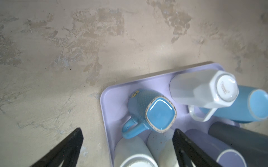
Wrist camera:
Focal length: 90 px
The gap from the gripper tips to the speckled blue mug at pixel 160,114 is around 7.8 centimetres.
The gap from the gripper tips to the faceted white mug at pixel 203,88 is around 16.4 centimetres.
